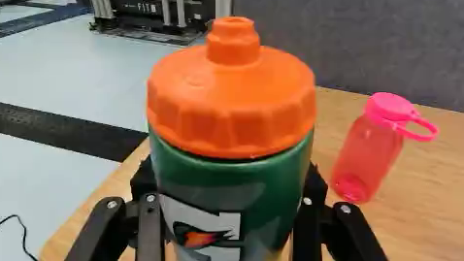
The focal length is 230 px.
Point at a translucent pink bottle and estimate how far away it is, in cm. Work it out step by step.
Pixel: (363, 154)
Edges: (331, 187), (412, 106)
Span in pixels = sqrt((412 - 331)^2 + (187 - 106)^2) = 115 px
True span: about 17.4 cm
Distance from the camera = focal length * true span / span in pixels = 230 * 17.4 / 115 = 34.8 cm
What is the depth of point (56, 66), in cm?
240.1
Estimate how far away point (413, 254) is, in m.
0.302
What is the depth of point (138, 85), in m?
2.081
